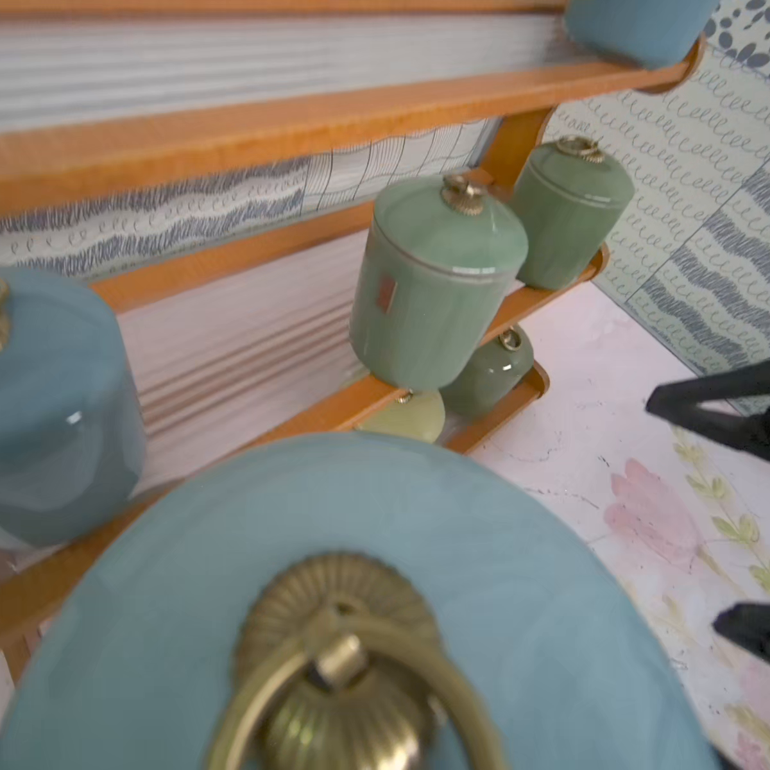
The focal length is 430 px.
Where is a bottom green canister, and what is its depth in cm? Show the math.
Pixel: (500, 362)
Edges: (452, 411), (527, 337)
Apparent span = sqrt((527 - 452)^2 + (411 - 337)^2) = 105 px
Physical span: about 9.4 cm
Distance = focal length * physical span / apparent span = 430 * 9.4 / 105 = 38.5 cm
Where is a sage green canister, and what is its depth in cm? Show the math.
Pixel: (445, 242)
Edges: (365, 250), (494, 314)
Apparent span = sqrt((494 - 365)^2 + (314 - 250)^2) = 144 px
Physical span: about 7.2 cm
Distance = focal length * physical span / apparent span = 430 * 7.2 / 144 = 21.5 cm
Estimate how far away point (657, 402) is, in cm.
21.1
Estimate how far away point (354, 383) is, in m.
0.253
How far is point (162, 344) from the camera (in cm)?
24.4
